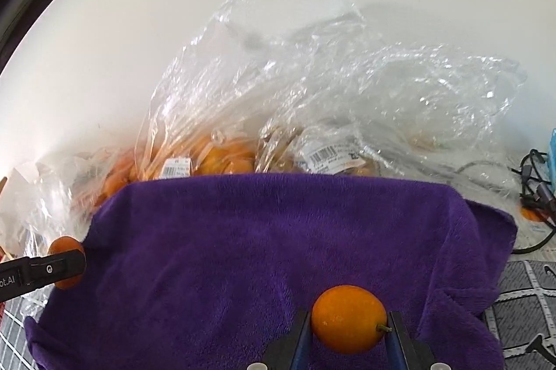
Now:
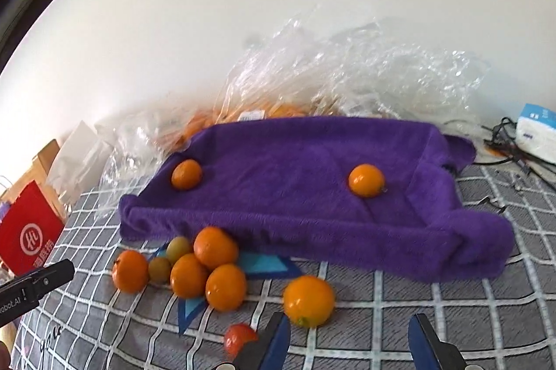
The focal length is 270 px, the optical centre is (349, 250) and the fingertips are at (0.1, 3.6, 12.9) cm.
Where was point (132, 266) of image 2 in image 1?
out of view
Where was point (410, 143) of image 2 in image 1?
[416, 225]
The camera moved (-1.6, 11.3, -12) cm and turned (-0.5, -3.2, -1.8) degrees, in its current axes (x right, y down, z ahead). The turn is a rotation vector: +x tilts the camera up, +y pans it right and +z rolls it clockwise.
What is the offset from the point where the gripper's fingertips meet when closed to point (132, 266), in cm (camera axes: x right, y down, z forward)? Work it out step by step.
Match in image 1: out of view, so can't triangulate
Depth ≈ 18.0 cm
Right of the camera ≈ -19.1 cm
Down from the camera ≈ 1.4 cm
Offset = (right, down, depth) − fingertips = (-19.1, 1.4, 18.0) − (0.1, 3.6, 12.9) = (-19.2, -2.2, 5.1) cm
Would the fingertips close on that exact spot? no
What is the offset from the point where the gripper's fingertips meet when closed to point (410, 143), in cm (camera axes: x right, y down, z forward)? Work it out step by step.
Match in image 1: (416, 225)
Lens distortion: too large to triangulate
Depth ≈ 30.6 cm
Right of the camera ≈ 7.6 cm
Down from the camera ≈ -13.1 cm
Offset = (right, down, depth) − fingertips = (7.6, -13.1, 30.6) − (0.1, 3.6, 12.9) = (7.5, -16.7, 17.7) cm
Would the fingertips close on that exact spot? no
